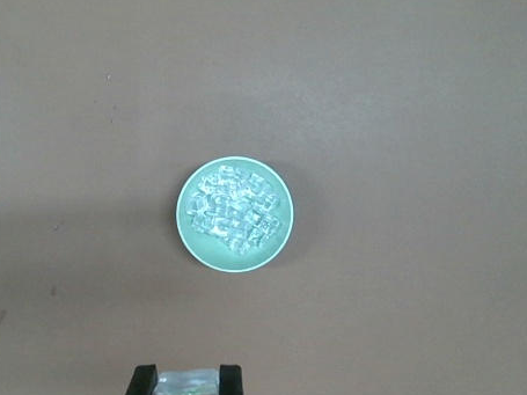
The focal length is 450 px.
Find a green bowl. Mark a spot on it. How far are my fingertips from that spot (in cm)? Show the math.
Where the fingertips would meet: at (187, 389), depth ≈ 16.4 cm
Green bowl: at (207, 248), depth ≈ 54.6 cm
Forward = object depth - fingertip depth = 54.6 - 16.4 = 38.2 cm
Right of the fingertips ≈ 0.0 cm
Down from the fingertips ≈ -3.3 cm
Total distance = sqrt(forward^2 + right^2 + down^2) = sqrt(38.2^2 + 0.0^2 + (-3.3)^2) = 38.3 cm
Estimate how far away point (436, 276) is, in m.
0.576
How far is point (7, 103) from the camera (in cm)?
55.0
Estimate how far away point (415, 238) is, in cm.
56.8
